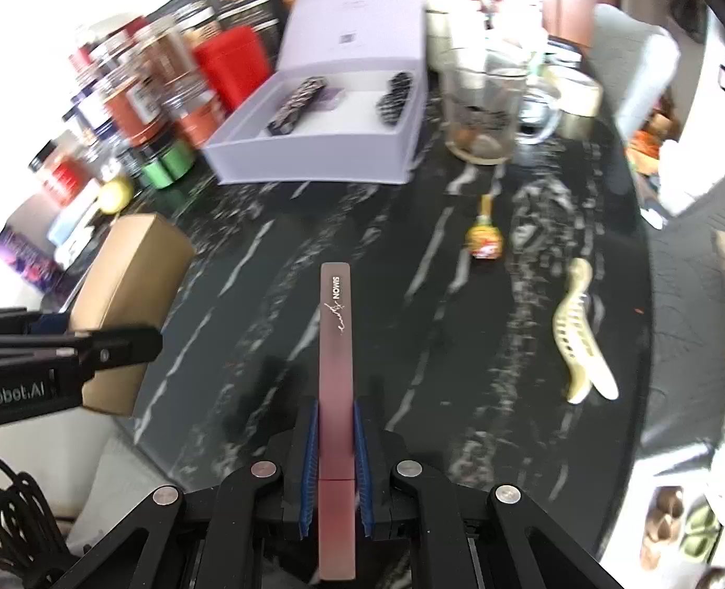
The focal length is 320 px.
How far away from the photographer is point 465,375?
0.203 meters

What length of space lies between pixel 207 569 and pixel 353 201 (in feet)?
0.982

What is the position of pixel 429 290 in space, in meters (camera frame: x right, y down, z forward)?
(0.050, -0.004, 0.240)

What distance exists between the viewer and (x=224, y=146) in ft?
1.003

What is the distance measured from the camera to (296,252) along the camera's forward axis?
279mm

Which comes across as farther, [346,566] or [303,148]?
[303,148]

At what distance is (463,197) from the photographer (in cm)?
28.5

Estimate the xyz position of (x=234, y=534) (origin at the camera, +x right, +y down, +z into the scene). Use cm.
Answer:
(-2.4, 4.6, 4.5)

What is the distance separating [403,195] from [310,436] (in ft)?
0.835

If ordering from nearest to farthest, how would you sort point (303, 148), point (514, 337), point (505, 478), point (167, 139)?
point (505, 478), point (514, 337), point (303, 148), point (167, 139)

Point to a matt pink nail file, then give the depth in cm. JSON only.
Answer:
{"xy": [336, 361], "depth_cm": 12.4}

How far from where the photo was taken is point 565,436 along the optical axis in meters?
0.170

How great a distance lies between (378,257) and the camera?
262mm

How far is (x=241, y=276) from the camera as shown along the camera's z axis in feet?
0.904

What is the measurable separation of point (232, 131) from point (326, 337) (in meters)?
0.351

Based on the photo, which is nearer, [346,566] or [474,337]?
[346,566]

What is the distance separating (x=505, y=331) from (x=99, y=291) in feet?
0.824

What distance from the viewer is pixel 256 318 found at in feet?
0.820
